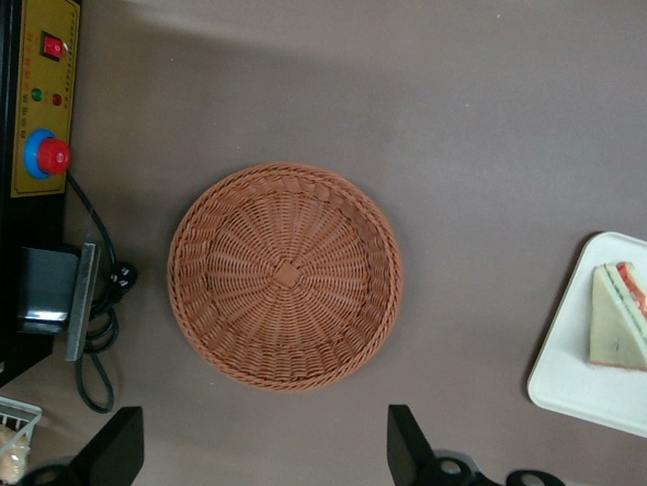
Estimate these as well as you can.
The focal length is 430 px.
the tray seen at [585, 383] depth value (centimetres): 60
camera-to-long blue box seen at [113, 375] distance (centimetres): not in this picture
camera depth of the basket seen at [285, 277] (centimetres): 56
